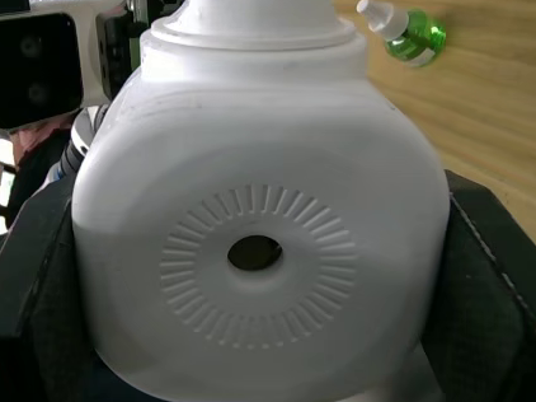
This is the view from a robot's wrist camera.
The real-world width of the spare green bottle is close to 35 millimeters.
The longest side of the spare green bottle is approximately 79 millimeters.
